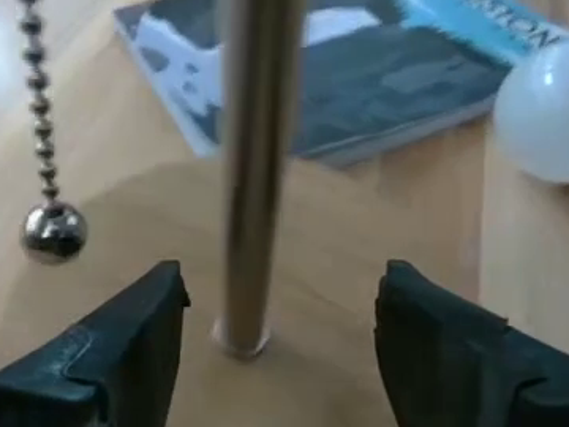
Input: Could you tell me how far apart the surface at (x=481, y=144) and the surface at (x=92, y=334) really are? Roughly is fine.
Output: roughly 22 cm
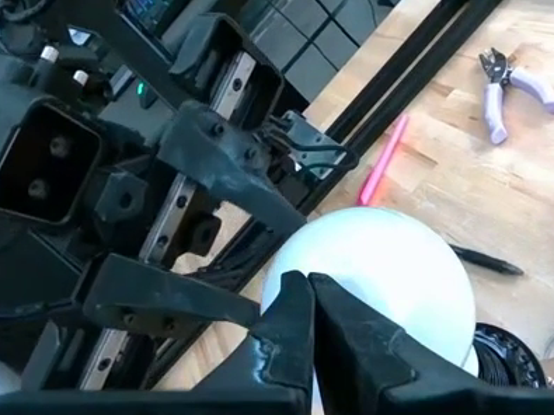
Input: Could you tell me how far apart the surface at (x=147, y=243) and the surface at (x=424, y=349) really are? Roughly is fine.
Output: roughly 14 cm
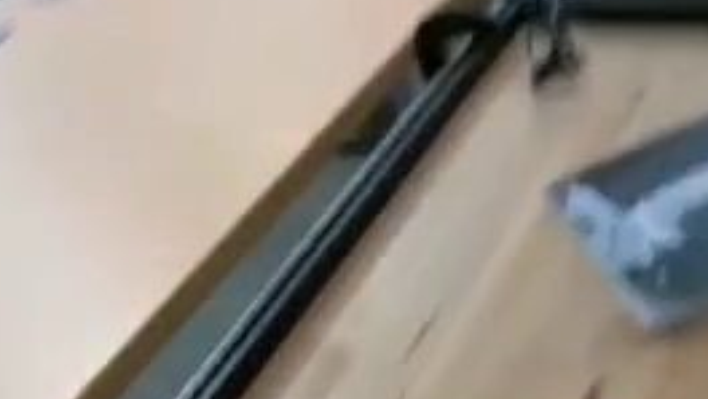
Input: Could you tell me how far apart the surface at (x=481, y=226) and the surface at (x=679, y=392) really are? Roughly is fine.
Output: roughly 20 cm
